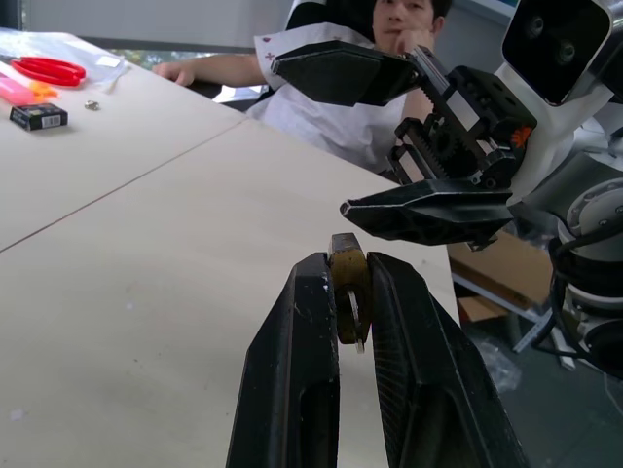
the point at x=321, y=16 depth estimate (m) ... 0.99
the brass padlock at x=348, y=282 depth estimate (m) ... 0.09
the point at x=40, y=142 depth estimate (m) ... 0.35
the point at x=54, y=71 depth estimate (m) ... 0.46
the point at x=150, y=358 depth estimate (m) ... 0.22
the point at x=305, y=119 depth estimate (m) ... 0.87
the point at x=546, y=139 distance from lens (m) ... 0.15
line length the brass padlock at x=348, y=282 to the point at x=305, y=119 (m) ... 0.82
